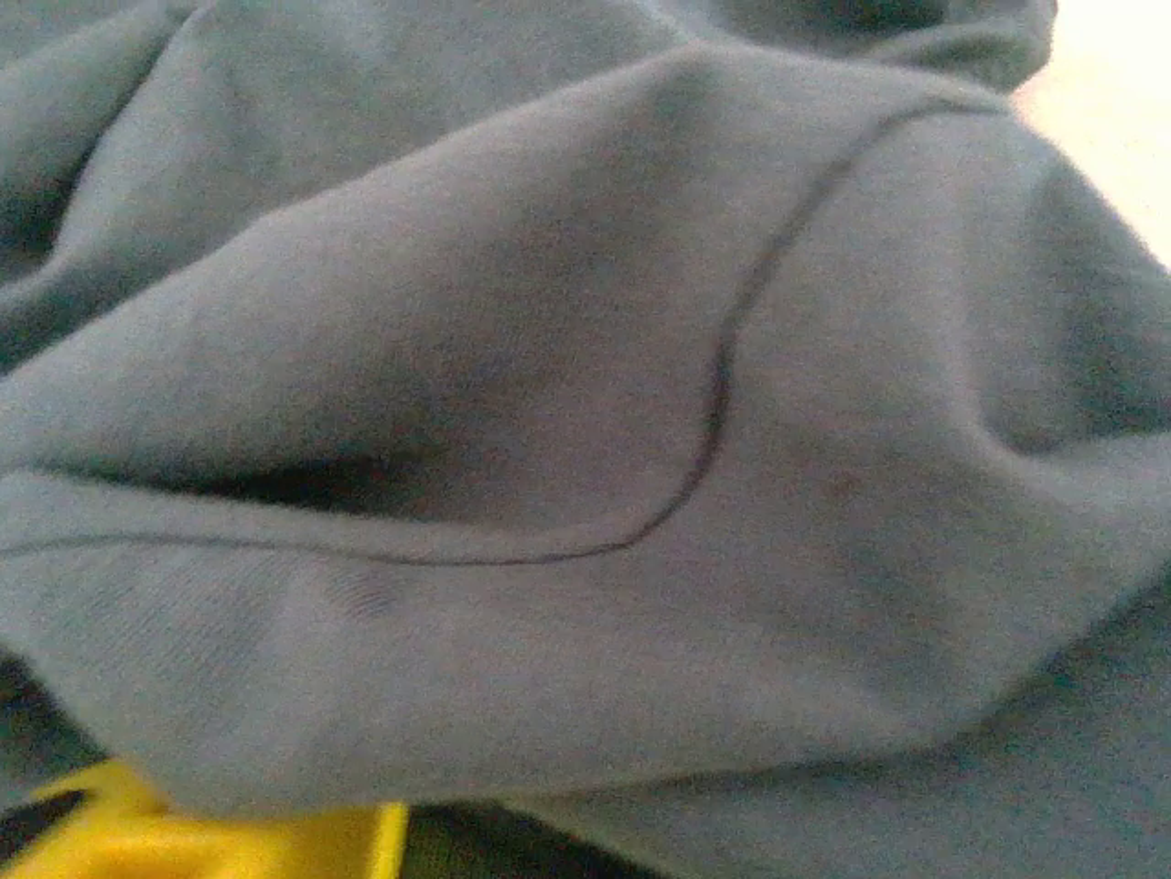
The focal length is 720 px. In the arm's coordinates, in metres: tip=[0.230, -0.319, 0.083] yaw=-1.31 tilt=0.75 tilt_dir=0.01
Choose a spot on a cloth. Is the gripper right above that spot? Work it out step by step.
Cloth: pixel (698, 480)
Where the gripper would land: (581, 714)
Error right in the picture ≈ 0.007 m
Error up in the picture ≈ 0.025 m
Picture right, in the arm's axes = (cos(yaw), sin(yaw)) = (cos(-1.31), sin(-1.31)) = (0.258, -0.966)
Picture up, in the arm's axes = (-sin(yaw), cos(yaw)) = (0.966, 0.258)
Move = error right × picture right + error up × picture up = 0.007 × (0.258, -0.966) + 0.025 × (0.966, 0.258) = (0.026, 0.000) m
New position = tip + move = (0.230, -0.319) + (0.026, 0.000) = (0.256, -0.319) m
Length of the move = √(0.026² + 0.000²) = 0.026 m
Lined up (within 0.02 m)? 0.026 ≥ 0.02, so no
